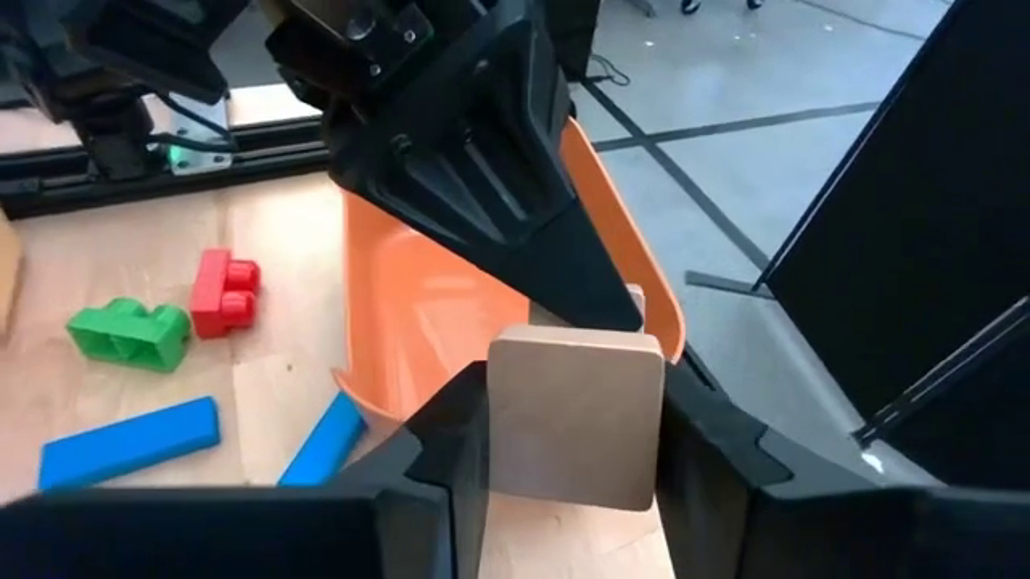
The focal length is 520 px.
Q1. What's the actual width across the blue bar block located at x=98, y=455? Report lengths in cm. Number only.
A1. 3.2

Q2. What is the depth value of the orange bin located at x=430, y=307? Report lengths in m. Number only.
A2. 0.411

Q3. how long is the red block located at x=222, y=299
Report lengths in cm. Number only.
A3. 6.5

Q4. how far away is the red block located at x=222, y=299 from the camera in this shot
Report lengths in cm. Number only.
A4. 36.9

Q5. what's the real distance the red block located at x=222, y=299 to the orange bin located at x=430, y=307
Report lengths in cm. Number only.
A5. 14.7

